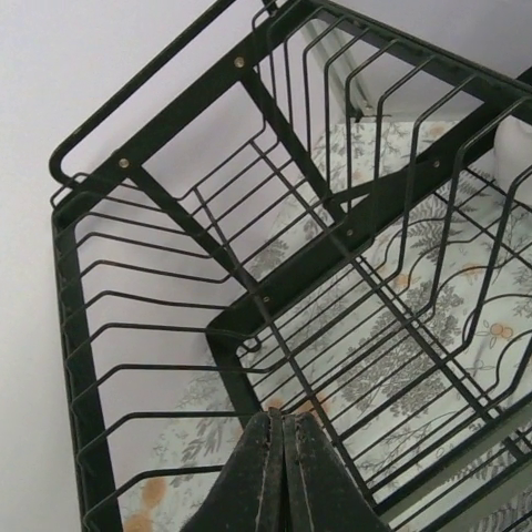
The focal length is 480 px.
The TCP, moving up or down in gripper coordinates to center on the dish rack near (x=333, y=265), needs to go 0.118 m down.
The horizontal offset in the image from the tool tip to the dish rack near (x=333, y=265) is 0.048 m to the right.
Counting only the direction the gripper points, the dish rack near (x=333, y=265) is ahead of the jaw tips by 0.334 m.
